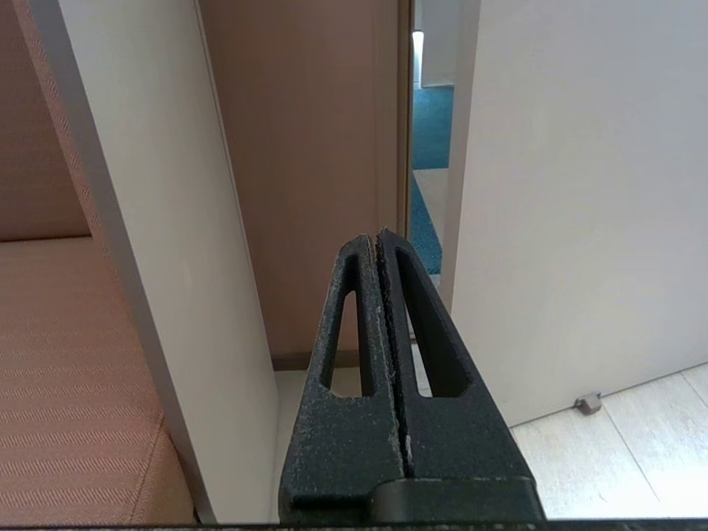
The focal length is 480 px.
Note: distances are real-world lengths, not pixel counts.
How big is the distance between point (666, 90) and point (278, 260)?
661mm

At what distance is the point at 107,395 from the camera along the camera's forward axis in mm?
514

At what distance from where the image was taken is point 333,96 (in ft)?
2.547

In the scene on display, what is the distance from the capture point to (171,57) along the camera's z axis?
54.0 centimetres

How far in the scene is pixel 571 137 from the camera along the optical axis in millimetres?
625

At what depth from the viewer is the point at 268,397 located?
923mm

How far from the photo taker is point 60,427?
482 mm

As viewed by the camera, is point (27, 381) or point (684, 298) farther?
point (684, 298)

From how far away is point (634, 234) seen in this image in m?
0.750

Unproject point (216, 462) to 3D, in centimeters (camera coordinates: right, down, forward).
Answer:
(-17.2, 24.6, 58.3)

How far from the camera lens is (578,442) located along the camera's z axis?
90.9 cm

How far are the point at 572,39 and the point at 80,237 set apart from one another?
2.676ft

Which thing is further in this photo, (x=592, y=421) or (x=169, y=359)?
(x=592, y=421)

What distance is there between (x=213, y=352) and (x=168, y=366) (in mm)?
148

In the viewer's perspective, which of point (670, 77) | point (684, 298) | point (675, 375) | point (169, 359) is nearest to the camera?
point (169, 359)

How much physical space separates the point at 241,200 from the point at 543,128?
0.496 metres

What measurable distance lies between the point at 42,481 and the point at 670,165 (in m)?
0.861

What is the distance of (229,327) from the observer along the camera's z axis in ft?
2.297

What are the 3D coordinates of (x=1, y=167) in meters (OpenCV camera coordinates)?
(-0.579, -0.162, 0.751)

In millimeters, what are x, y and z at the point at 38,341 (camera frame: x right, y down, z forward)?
(-408, 98, 593)

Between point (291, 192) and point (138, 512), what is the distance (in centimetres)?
56.7

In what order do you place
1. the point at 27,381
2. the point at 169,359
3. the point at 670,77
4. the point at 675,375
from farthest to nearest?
the point at 675,375, the point at 670,77, the point at 27,381, the point at 169,359
